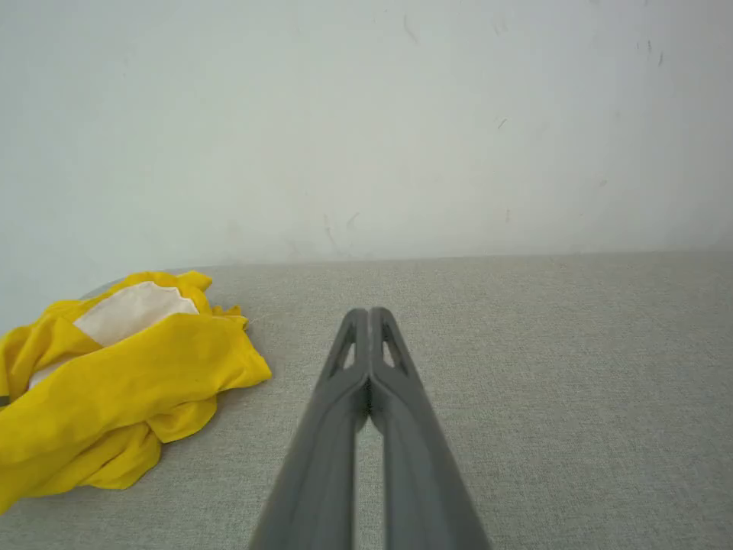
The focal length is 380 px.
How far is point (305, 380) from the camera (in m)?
0.274
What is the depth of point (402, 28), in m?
0.414
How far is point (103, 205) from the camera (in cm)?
54.5
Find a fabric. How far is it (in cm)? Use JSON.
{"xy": [649, 379], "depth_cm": 25.9}
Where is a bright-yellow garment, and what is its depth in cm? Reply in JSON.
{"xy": [124, 399], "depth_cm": 20.5}
